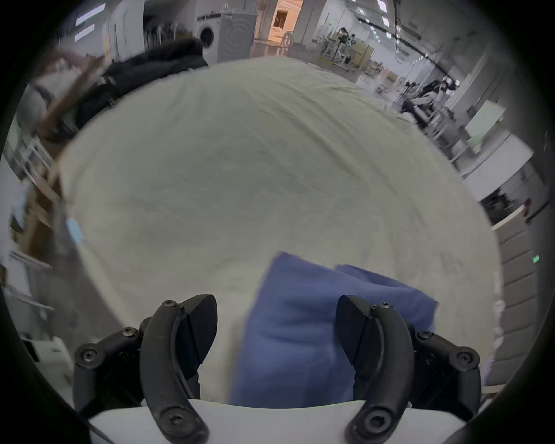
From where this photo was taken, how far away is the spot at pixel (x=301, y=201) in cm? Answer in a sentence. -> Relative to the camera, the spot at pixel (x=301, y=201) sits at a depth of 20.8 cm.
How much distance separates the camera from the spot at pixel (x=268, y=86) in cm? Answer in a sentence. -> The distance from the camera to the spot at pixel (x=268, y=86) is 34.8 cm.
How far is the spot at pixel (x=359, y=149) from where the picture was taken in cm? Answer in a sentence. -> Relative to the camera, the spot at pixel (x=359, y=149) sits at a depth of 28.8 cm.
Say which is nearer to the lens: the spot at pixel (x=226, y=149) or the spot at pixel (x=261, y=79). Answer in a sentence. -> Weighing the spot at pixel (x=226, y=149) against the spot at pixel (x=261, y=79) for camera distance, the nearer is the spot at pixel (x=226, y=149).
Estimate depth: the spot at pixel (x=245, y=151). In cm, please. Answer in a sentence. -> Relative to the camera, the spot at pixel (x=245, y=151) sits at a depth of 22.7 cm.
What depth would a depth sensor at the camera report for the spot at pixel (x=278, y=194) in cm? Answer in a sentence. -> In this image, the depth of the spot at pixel (x=278, y=194) is roughly 21.0 cm.
